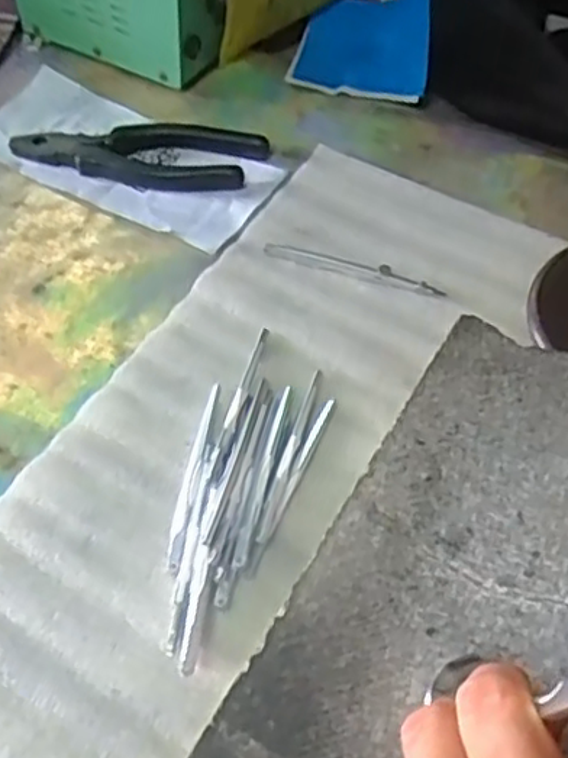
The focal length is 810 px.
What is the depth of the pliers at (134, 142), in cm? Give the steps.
Opposite edges: (10, 151), (270, 151)
Real size parallel to the image plane ≈ 17.1 cm
Size in pixels = 270 - 10 = 260 px
Depth = focal length · real size / size in pixels = 810 · 17.1 / 260 = 53.3 cm
